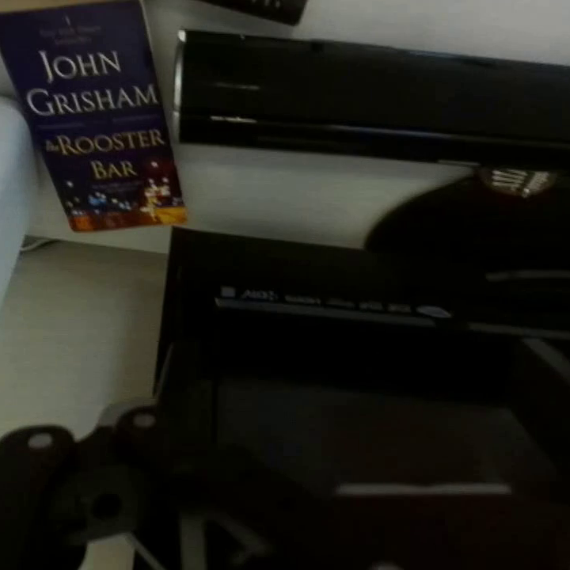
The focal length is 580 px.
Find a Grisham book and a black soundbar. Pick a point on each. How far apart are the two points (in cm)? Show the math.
Grisham book: pixel (74, 44), depth ~ 39.6 cm
Black soundbar: pixel (338, 97), depth ~ 39.5 cm
Offset across the image ~ 18.3 cm
Depth offset = 39.6 - 39.5 = 0.1 cm
Distance = sqrt(offset across the image**2 + depth offset**2) = sqrt(18.3**2 + 0.1**2) = 18.3 cm
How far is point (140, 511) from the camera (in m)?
0.116
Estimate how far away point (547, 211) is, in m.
0.505
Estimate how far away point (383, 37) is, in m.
0.430
